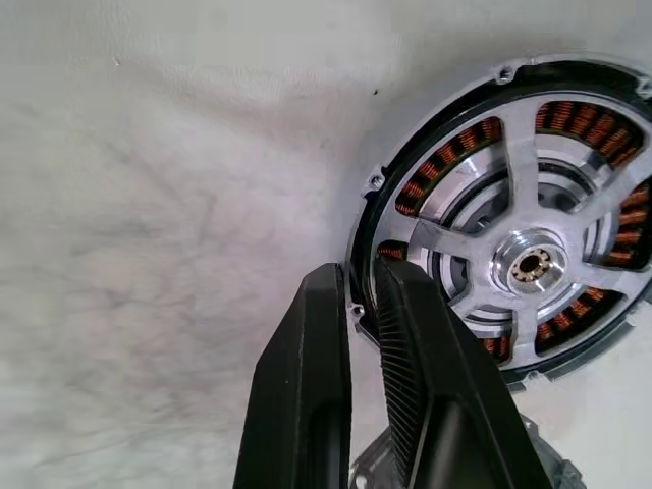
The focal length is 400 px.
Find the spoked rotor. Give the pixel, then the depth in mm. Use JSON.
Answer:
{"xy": [525, 268], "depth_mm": 108}

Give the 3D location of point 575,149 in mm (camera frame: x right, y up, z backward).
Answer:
(66, 24, -102)

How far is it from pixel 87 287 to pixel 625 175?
15.4 cm

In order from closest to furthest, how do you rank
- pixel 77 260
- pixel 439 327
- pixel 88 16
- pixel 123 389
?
1. pixel 439 327
2. pixel 88 16
3. pixel 77 260
4. pixel 123 389

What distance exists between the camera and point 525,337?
0.117 metres

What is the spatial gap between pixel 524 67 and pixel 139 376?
0.492ft

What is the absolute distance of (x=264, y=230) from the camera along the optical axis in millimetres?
124

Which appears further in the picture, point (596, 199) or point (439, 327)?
point (596, 199)

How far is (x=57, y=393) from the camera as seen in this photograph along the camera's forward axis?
13.5cm

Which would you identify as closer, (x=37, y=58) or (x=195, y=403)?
(x=37, y=58)

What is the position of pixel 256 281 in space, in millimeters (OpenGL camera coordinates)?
(-21, -13, -131)

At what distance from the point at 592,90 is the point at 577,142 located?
14 mm

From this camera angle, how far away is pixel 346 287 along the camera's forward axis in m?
0.111

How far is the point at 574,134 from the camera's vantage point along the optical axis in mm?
101

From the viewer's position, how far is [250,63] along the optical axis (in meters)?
0.106

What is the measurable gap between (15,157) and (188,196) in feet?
0.145

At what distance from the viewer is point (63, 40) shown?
0.095m

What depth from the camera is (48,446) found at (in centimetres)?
14.2
